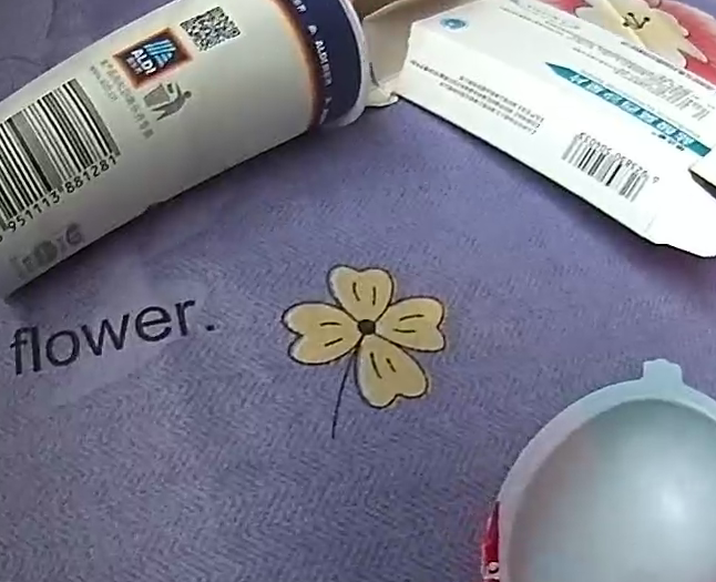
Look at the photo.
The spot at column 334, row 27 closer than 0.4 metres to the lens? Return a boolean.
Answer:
True
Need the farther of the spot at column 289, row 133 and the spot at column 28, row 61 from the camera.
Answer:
The spot at column 28, row 61
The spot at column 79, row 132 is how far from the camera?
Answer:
Around 0.146 metres
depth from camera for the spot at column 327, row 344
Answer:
Around 0.167 metres
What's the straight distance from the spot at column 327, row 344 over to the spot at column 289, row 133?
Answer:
Around 0.061 metres
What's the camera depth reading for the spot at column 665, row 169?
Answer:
Around 0.179 metres
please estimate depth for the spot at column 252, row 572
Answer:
Around 0.133 metres
